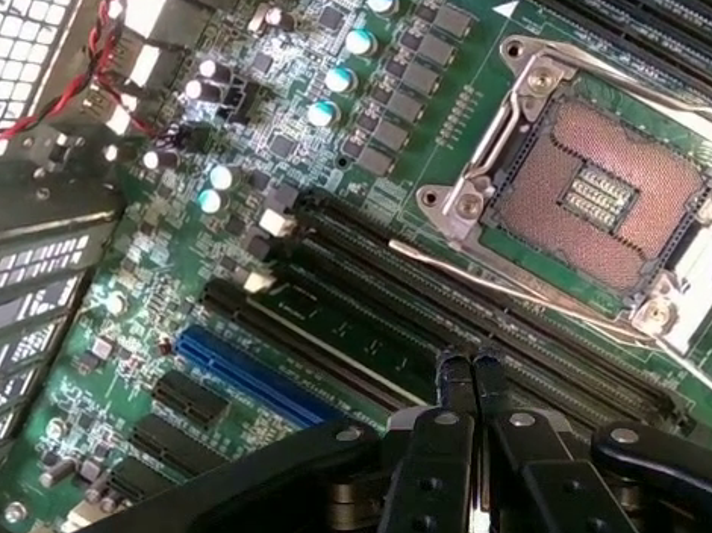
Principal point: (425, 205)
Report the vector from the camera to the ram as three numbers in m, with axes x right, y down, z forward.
(-0.023, 0.040, 0.201)
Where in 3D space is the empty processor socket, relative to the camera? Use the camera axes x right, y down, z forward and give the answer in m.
(0.055, -0.004, 0.194)
